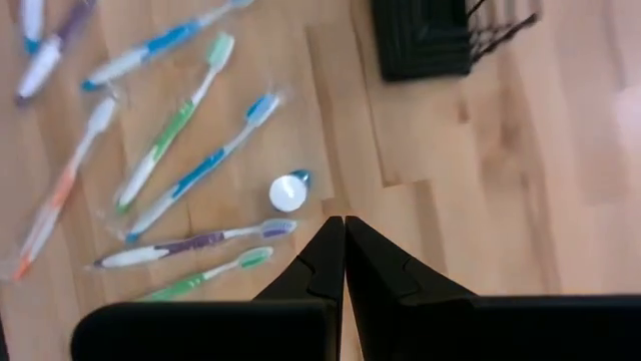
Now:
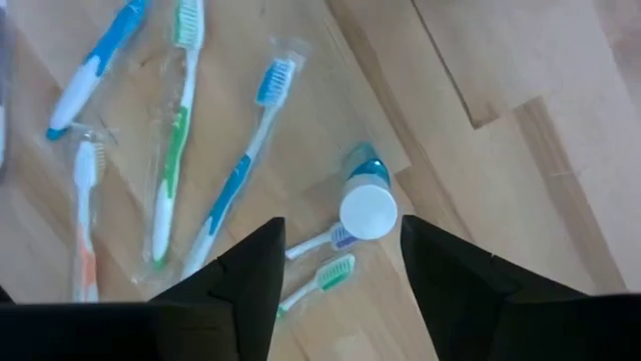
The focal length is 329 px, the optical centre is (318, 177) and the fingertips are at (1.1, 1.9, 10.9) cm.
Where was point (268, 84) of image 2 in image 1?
[256, 108]
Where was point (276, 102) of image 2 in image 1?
[257, 121]
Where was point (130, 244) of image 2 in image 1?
[105, 185]
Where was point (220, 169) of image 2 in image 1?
[200, 153]
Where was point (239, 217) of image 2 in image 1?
[199, 194]
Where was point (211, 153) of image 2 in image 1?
[198, 140]
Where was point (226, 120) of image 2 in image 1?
[218, 121]
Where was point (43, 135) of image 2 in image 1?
[78, 84]
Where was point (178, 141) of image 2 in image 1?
[179, 123]
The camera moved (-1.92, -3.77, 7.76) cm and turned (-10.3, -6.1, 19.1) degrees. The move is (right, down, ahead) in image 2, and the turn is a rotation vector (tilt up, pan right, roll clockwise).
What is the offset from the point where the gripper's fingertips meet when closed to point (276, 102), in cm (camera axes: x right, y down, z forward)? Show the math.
In image 1: (257, 121)
Lens distortion: small
With the camera's turn undone = (257, 121) rotated by (10.3, 6.1, -19.1) degrees = (265, 78)
Disparity in y = 78 − 102 = -24 px
Pixels from centre = 78 − 177 = -99 px
Depth = (focal length × move down − pixels from centre × move ahead) / disparity = (329 × (-3.77) − (-99) × 7.76) / (-24) = (-1240.33 − (-768.24)) / (-24) = -472.09 / (-24) = 19.7 cm
Right of the camera = (x − centre x) × depth / focal length = (276 − 318) × 19.7 / 329 = -2.5 cm
Down from the camera = (y − centre y) × depth / focal length = (102 − 177) × 19.7 / 329 = -4.5 cm
From the fingertips = (right, down, depth) − fingertips = (-2.5, -4.5, 19.7) − (1.1, 1.9, 10.9) = (-3.6, -6.4, 8.8) cm
Is that point where the fingertips would close? no
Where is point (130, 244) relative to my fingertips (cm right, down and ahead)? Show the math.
In image 1: (105, 185)
Lens distortion: small
With the camera's turn undone = (105, 185) rotated by (10.3, 6.1, -19.1) degrees = (156, 187)
Disparity in y = 187 − 244 = -57 px
Pixels from centre = 187 − 177 = 10 px
Depth = (focal length × move down − pixels from centre × move ahead) / disparity = (329 × (-3.77) − 10 × 7.76) / (-57) = (-1240.33 − 77.6) / (-57) = -1317.93 / (-57) = 23.1 cm
Right of the camera ≈ -13.3 cm
Down from the camera ≈ 4.8 cm
From the fingertips = (right, down, depth) − fingertips = (-13.3, 4.8, 23.1) − (1.1, 1.9, 10.9) = (-14.4, 2.9, 12.2) cm
Is that point where the fingertips would close? no
